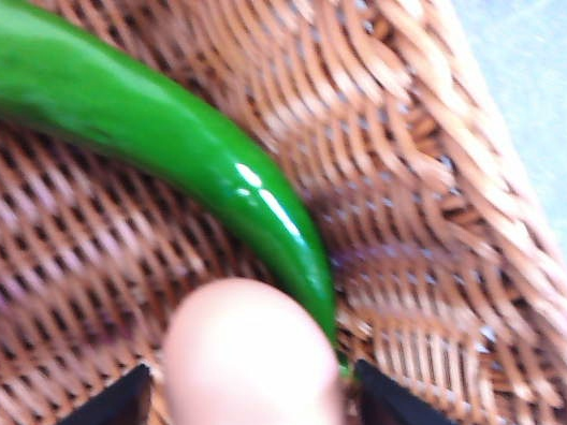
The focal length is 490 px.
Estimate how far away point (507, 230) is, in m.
0.102
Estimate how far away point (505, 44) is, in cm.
16.4
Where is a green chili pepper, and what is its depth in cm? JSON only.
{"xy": [147, 123], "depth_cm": 10.6}
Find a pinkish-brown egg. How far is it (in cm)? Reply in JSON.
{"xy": [253, 393], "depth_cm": 11.0}
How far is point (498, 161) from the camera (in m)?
0.099
